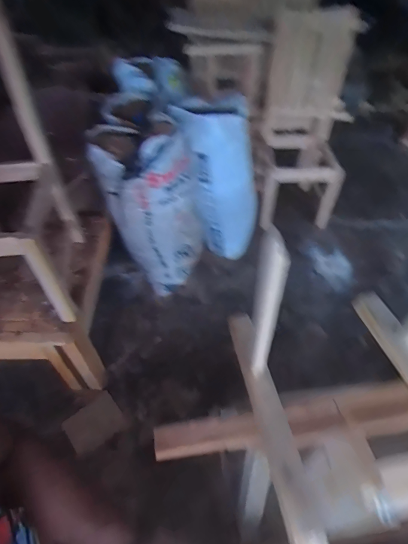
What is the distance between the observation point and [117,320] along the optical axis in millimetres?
1795

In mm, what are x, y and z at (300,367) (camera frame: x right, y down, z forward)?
(500, 497, 1783)

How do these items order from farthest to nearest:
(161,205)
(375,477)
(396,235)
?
1. (396,235)
2. (161,205)
3. (375,477)

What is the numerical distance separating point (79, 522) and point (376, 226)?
201.8 centimetres

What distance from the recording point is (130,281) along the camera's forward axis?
2044 millimetres

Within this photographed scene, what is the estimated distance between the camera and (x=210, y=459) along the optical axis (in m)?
1.41

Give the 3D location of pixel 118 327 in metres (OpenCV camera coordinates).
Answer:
(-0.445, 0.287, 1.777)

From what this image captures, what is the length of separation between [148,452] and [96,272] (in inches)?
31.00

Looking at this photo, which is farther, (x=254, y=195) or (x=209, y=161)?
(x=254, y=195)

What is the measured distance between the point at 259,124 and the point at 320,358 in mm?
1409

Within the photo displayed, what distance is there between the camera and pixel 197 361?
1700mm

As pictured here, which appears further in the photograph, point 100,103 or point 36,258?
point 100,103

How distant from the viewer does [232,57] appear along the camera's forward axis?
6.800 feet

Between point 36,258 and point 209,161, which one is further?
point 209,161

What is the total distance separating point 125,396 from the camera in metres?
1.64

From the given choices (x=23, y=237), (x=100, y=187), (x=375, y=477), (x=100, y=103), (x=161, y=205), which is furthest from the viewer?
(x=100, y=103)

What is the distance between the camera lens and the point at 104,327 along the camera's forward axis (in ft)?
5.83

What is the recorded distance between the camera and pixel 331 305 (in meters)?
1.88

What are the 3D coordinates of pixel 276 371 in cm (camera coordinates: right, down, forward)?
(38.4, 52.7, 181.0)

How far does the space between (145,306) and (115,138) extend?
849mm

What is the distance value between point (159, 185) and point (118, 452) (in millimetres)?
1138

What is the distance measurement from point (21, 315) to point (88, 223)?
1.624 feet

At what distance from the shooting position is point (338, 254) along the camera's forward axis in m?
2.03
